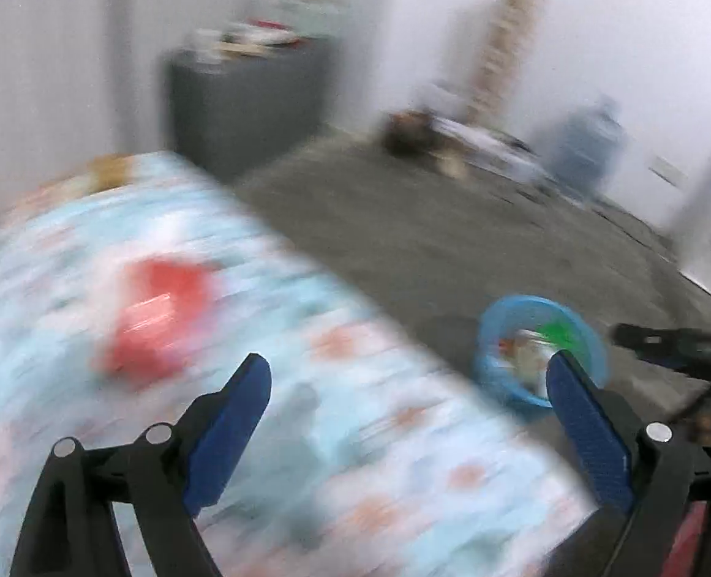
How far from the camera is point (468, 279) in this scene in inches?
40.72

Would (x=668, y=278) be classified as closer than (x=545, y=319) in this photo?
No

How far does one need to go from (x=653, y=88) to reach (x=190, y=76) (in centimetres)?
174.7

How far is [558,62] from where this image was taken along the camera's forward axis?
123.9 centimetres

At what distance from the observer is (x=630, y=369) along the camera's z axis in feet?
2.828

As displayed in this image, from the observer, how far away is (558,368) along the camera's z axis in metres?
0.101

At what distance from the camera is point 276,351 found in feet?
0.880

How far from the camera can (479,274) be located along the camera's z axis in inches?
41.38

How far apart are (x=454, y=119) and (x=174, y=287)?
1627mm

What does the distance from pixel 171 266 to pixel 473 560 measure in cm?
28.7

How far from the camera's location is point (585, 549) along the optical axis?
554mm

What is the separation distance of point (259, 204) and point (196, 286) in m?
0.931

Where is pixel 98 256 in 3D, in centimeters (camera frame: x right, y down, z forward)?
(-24.3, -2.4, 29.3)

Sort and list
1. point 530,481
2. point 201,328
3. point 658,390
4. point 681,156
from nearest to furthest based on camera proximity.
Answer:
point 530,481 < point 201,328 < point 658,390 < point 681,156

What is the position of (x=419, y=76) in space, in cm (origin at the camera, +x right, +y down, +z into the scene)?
(27.0, -96.9, 151.3)

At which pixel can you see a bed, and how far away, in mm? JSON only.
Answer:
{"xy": [101, 296], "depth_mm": 268}

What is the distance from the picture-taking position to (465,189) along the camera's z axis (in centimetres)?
133.1

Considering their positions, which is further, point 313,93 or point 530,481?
point 313,93
